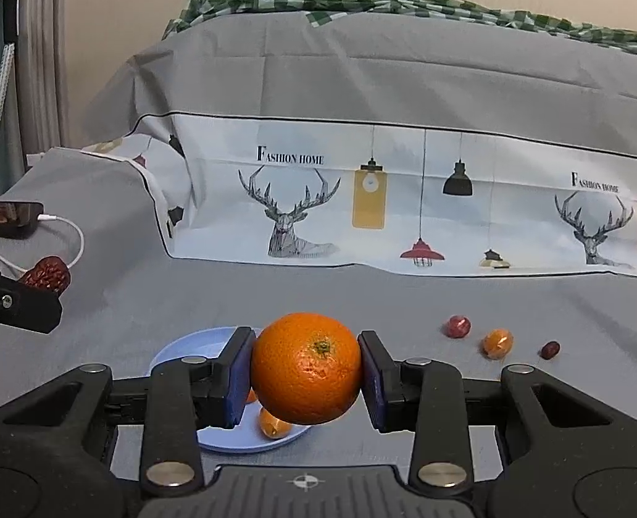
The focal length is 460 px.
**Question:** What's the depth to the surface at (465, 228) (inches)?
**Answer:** I'd say 33.2 inches.

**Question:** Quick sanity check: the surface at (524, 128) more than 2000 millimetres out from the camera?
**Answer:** no

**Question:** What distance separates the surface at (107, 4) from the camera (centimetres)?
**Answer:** Around 96.9 centimetres.

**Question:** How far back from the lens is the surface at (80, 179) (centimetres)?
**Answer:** About 60.5 centimetres from the camera.

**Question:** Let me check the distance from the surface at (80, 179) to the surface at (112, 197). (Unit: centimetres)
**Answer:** About 5.7 centimetres, straight-line.

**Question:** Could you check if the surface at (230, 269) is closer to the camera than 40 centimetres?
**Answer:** no

